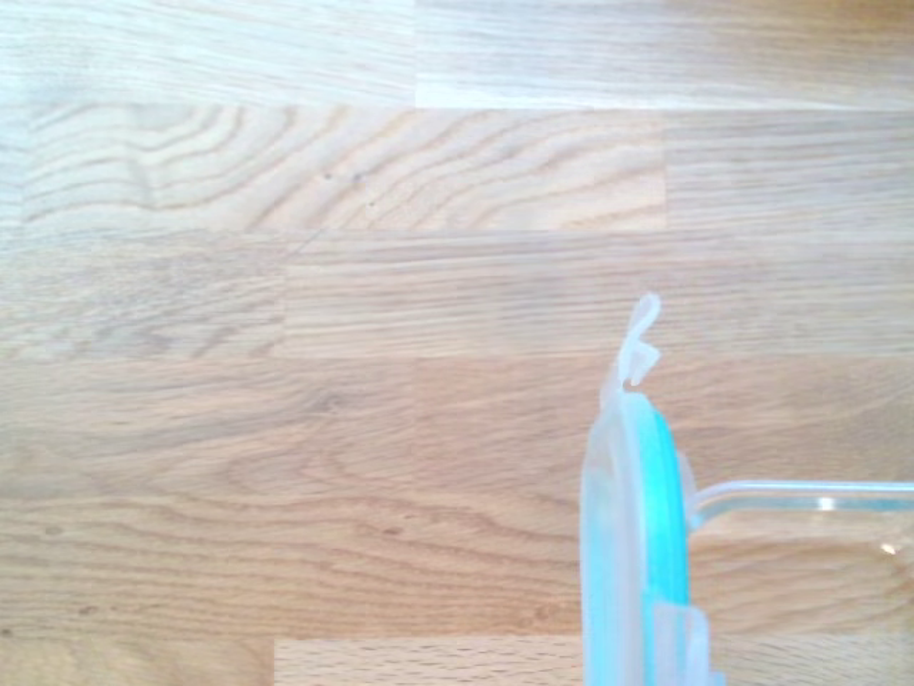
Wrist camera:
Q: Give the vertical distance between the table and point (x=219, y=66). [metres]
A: 0.000 m
